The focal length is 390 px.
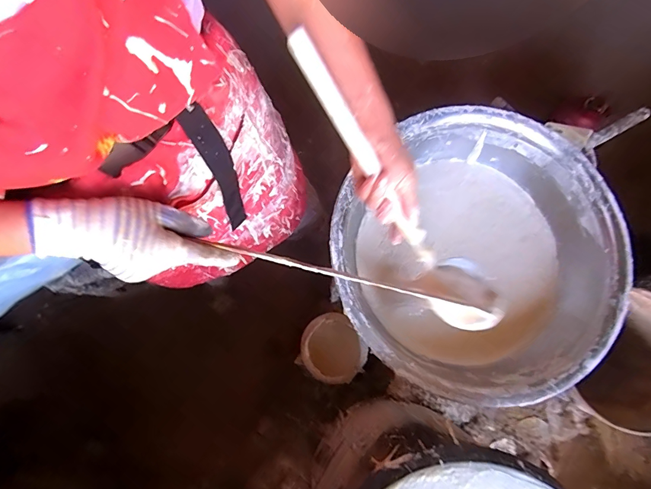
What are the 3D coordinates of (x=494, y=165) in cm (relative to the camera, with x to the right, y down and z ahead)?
(37.1, -17.3, 86.2)

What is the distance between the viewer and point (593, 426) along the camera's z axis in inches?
49.29

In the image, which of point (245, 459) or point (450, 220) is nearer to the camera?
point (450, 220)

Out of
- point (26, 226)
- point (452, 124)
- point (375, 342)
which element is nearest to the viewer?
point (26, 226)

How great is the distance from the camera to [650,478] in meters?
1.243

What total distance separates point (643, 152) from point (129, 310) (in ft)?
6.996

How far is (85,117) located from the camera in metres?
0.239

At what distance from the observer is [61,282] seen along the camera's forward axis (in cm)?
94.1

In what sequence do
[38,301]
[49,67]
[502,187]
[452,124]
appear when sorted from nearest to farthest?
[49,67] < [452,124] < [502,187] < [38,301]

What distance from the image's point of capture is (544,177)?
2.694 ft

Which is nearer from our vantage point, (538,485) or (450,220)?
(538,485)

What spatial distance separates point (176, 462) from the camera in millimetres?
1258

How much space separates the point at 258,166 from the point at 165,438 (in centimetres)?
112.9

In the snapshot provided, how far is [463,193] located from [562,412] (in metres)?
0.883

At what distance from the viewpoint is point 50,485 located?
3.649ft

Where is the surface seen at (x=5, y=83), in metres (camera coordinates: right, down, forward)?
(-0.185, -0.093, 0.221)

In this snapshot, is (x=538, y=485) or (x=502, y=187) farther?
(x=502, y=187)

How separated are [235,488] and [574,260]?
1.131 m

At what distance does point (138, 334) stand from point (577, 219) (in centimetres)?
138.4

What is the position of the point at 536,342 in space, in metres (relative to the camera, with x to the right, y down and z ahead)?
(0.409, 0.190, 0.770)

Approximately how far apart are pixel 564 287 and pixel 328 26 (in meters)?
0.703

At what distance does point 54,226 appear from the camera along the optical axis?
348mm

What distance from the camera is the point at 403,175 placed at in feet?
1.392
